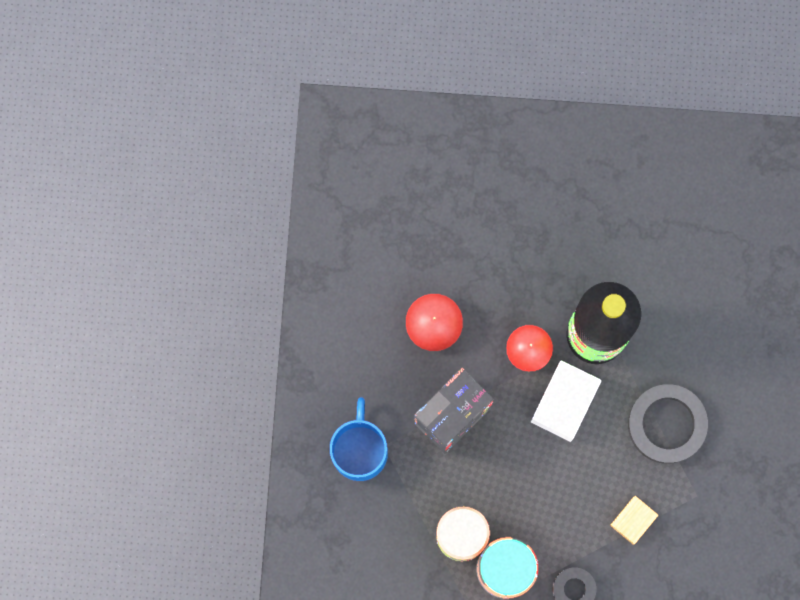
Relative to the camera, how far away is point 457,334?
326.4 cm

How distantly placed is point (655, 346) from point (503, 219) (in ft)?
0.96

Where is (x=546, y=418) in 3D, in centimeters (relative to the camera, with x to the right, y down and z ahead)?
(21.1, 17.1, 324.2)

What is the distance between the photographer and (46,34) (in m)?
4.01

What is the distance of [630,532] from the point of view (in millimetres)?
3250

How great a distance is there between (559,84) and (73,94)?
0.86m

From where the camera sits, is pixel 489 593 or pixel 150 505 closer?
pixel 489 593

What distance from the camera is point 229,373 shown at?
3921 mm

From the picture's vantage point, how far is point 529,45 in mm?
3999

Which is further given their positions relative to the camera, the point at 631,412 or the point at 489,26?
the point at 489,26

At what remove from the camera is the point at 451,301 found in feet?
10.72

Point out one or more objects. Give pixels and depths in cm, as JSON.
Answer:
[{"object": "can", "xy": [462, 533], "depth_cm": 316.6}, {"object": "mug", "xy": [359, 448], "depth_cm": 329.1}]

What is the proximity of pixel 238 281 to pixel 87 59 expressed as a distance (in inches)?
19.10

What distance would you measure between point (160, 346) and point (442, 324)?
83.8 cm

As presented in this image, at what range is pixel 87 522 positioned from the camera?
12.752 ft

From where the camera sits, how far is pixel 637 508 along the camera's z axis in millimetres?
3255

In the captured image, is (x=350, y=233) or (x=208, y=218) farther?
(x=208, y=218)

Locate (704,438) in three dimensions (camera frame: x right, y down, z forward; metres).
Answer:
(0.443, 0.202, 3.268)
